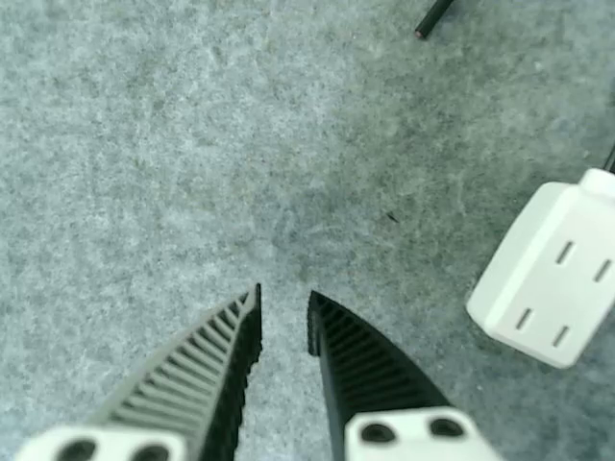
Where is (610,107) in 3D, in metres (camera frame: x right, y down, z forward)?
(0.087, -0.033, 0.121)

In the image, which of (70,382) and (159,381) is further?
(70,382)

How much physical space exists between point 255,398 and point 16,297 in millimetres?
80

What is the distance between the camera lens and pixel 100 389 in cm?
13.6

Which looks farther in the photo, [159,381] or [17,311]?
[17,311]

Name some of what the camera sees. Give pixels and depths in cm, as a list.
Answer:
- white socket (550,279): 10.9 cm

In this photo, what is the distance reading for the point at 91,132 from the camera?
0.128 metres

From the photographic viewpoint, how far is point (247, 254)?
129 mm

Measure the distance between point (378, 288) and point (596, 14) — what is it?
96 millimetres

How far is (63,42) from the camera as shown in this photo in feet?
0.410

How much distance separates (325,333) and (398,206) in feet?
0.142

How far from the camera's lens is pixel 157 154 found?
0.128 meters

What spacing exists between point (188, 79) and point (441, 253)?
0.088 metres

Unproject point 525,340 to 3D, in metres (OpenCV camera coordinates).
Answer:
(0.058, 0.029, 0.112)

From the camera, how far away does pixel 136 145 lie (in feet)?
0.419

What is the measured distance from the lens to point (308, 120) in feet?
0.409

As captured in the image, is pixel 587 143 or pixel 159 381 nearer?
pixel 159 381

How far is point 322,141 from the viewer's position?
12.5 centimetres
